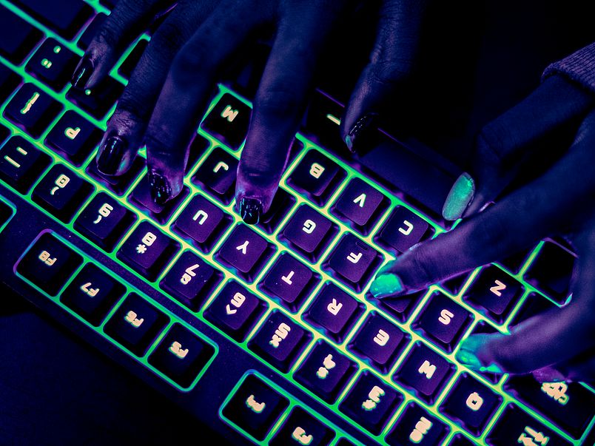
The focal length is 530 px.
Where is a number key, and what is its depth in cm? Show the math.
Location: (234, 310)
Opposite edges: (218, 327), (251, 293)
Apparent span = sqrt((251 - 218)**2 + (327 - 293)**2) = 47 px
Actual span ~ 1.6 cm
Depth = focal length * actual span / apparent span = 530 * 1.6 / 47 = 18.0 cm
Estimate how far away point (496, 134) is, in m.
0.190
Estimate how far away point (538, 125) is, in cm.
19.3
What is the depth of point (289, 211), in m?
0.186
